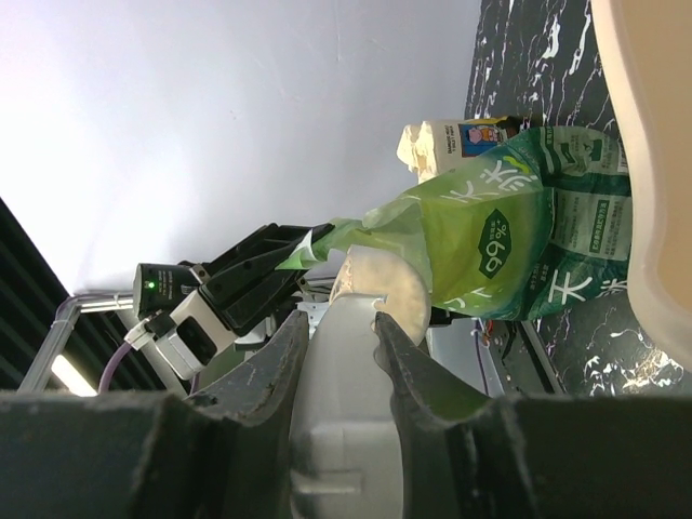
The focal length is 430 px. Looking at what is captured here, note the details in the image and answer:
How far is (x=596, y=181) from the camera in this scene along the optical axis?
1.009 feet

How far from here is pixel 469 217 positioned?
0.250 metres

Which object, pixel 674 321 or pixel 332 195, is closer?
pixel 674 321

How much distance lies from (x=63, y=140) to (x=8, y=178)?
6.56 inches

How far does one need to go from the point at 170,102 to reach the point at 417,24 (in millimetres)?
439

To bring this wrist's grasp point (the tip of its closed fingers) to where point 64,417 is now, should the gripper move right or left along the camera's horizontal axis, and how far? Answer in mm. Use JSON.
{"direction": "left", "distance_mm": 21}

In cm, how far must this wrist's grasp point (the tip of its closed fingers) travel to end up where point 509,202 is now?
15.9

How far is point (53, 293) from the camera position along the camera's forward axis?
2.510 m

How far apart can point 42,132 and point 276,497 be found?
0.926m

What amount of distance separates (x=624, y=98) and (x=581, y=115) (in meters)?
0.306

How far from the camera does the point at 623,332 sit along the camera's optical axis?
363mm

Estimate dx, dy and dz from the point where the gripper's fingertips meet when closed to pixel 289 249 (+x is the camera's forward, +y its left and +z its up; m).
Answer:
(0.225, 0.052, 0.032)

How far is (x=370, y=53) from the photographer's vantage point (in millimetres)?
694

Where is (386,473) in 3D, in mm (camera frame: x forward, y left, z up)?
(92, -8, -45)

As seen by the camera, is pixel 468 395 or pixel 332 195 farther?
pixel 332 195

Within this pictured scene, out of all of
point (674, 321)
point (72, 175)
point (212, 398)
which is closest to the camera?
point (212, 398)

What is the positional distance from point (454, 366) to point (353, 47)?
0.676 metres

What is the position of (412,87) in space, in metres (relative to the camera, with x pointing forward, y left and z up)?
(0.736, -0.108, 0.309)

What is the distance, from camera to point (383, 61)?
70.3 cm

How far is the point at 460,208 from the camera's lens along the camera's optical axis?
25.1 centimetres

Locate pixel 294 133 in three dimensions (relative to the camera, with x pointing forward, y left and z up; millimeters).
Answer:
(789, 104, 244)

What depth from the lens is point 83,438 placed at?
1.25 inches

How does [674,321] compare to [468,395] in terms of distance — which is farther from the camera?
[674,321]

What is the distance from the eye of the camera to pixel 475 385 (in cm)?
79.6

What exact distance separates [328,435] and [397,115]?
0.751 meters

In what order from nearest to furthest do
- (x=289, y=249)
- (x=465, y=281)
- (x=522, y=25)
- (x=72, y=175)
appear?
(x=465, y=281) < (x=289, y=249) < (x=522, y=25) < (x=72, y=175)

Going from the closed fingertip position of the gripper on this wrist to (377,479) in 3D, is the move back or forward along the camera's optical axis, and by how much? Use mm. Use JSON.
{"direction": "back", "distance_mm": 58}
